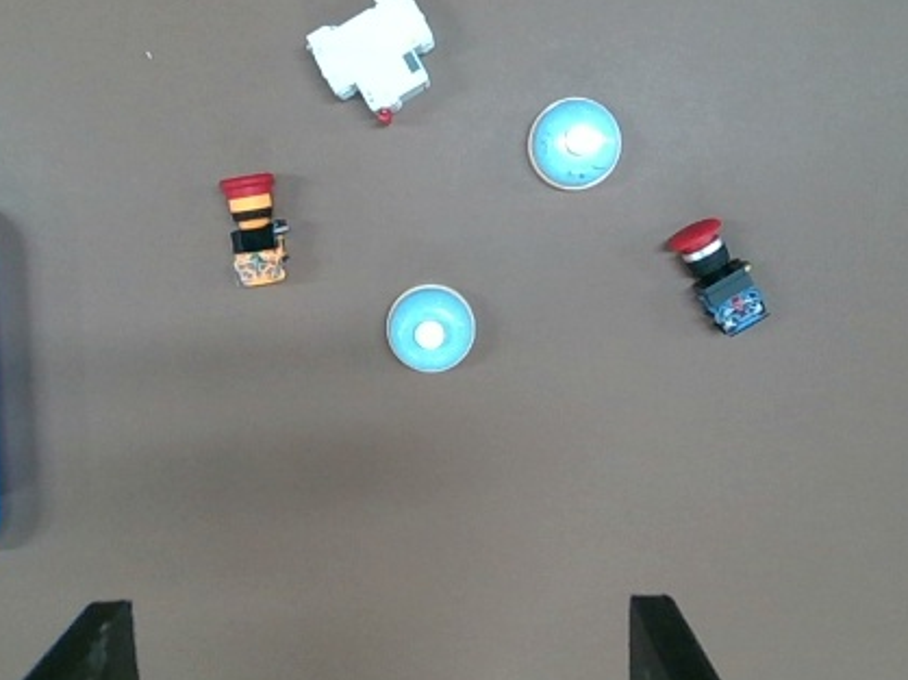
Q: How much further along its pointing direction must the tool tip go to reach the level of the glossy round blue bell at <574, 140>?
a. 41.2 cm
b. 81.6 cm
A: a. 41.2 cm
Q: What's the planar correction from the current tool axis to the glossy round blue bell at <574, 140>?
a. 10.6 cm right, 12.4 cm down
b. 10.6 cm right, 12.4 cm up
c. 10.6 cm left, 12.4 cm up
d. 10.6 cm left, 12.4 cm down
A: b. 10.6 cm right, 12.4 cm up
